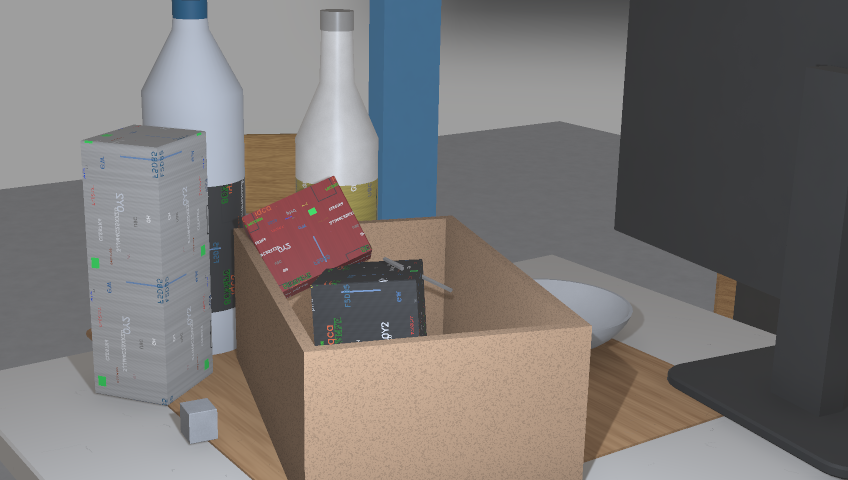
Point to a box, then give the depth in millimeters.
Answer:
(307,235), 975 millimeters

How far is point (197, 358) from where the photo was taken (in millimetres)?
989

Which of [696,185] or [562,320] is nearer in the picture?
[562,320]

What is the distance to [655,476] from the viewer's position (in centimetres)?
85.6

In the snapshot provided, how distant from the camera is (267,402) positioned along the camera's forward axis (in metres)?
0.901

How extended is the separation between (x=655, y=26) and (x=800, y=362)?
1.143 ft

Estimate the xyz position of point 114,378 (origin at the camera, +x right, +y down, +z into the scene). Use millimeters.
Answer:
(-253, 113, 961)

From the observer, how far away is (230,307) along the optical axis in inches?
41.69

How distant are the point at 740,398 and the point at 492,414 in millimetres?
270

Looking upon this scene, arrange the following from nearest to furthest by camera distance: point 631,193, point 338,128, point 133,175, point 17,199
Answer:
point 133,175 < point 338,128 < point 631,193 < point 17,199

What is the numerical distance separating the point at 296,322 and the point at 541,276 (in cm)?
55.6

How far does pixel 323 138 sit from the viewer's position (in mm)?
1044

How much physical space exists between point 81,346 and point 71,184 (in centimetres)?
213.0

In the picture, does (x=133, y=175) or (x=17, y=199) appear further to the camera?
(x=17, y=199)

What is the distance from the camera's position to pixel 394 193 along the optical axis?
3604 mm

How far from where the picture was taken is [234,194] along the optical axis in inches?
40.83

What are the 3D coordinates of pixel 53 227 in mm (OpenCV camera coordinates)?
(-1501, -51, 4771)

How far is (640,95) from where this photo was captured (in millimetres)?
1135
